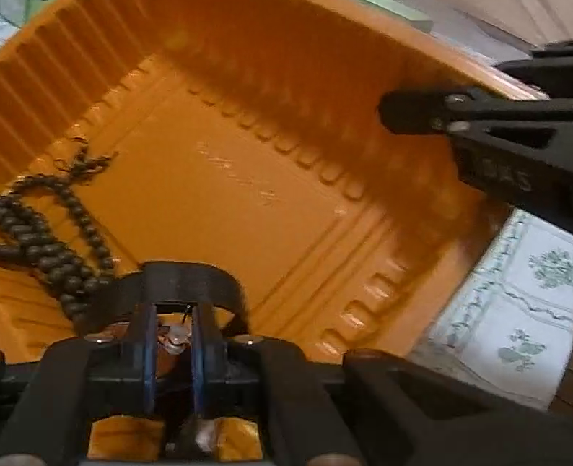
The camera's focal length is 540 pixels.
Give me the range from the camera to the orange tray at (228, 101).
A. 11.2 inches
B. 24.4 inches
A

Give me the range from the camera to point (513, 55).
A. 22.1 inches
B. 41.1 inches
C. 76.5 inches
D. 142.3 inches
B

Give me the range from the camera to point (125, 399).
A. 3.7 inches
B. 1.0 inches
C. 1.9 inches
A

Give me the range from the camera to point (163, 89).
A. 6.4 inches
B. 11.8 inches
B

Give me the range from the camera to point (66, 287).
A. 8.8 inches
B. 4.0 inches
A

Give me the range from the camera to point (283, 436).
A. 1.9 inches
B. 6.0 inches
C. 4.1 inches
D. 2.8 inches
D

